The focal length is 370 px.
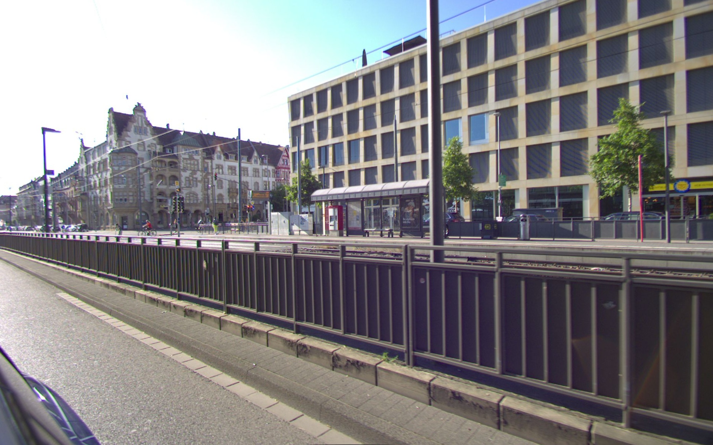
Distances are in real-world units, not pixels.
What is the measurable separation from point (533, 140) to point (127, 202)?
240ft

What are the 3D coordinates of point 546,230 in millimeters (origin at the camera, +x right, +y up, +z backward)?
(8422, -397, -15985)

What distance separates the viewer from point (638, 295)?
462 cm

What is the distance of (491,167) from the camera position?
35336mm

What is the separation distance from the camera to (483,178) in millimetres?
36082

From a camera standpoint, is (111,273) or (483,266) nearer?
(111,273)

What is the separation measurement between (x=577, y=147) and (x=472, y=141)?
9141mm

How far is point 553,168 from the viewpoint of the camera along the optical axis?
3178 cm

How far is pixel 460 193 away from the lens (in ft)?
100

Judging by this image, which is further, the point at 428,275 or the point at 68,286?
the point at 68,286

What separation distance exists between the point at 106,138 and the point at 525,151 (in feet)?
266

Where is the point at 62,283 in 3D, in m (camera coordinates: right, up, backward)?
(-6.79, -1.43, -8.73)

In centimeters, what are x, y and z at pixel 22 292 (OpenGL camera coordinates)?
(-729, -154, -821)

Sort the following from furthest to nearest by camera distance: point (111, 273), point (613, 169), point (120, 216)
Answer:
point (120, 216) > point (613, 169) > point (111, 273)

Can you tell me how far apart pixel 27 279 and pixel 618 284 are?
1366 centimetres

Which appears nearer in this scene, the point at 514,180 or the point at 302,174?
the point at 514,180

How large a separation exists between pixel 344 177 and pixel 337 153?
11.2 ft

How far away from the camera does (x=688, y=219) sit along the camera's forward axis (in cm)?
1297

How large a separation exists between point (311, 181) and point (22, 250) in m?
29.5

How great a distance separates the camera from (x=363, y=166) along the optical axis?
4576cm

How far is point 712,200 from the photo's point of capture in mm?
25610

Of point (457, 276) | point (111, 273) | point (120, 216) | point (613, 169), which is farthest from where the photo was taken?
point (120, 216)

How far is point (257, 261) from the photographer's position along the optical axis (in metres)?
9.95
